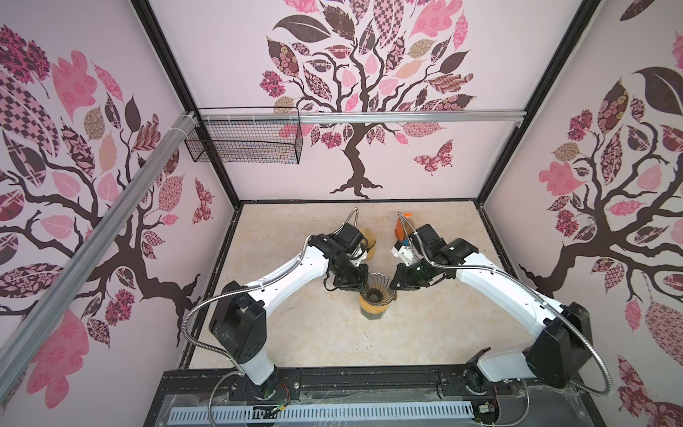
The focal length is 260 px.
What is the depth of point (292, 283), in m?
0.507
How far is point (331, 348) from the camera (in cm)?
82.3
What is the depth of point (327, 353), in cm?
81.1
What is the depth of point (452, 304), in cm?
91.5
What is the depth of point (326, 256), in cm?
56.8
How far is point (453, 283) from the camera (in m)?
0.967
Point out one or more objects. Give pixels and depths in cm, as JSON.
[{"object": "grey glass server with knob", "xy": [372, 316], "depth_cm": 85.9}, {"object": "brown paper filter stack holder", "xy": [402, 230], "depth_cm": 101.3}, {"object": "black base rail frame", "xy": [446, 388], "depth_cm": 74.6}]
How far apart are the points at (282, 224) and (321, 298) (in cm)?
39.3
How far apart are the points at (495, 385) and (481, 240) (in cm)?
55.0
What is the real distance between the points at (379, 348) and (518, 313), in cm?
47.6
